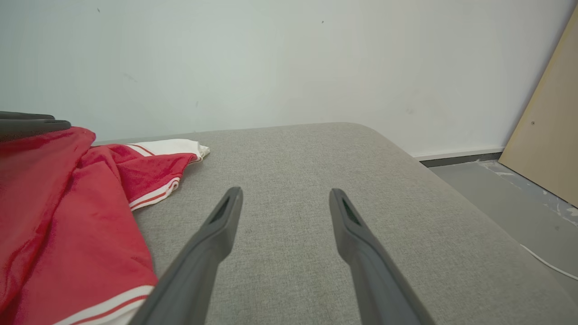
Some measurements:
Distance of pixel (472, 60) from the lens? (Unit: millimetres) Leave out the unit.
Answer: 746
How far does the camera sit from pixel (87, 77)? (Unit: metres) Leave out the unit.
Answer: 0.582
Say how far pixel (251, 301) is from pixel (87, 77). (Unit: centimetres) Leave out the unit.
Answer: 74.2
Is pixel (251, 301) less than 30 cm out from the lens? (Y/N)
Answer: Y
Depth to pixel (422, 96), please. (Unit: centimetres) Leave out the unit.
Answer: 78.8
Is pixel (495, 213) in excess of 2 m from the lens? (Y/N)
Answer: N
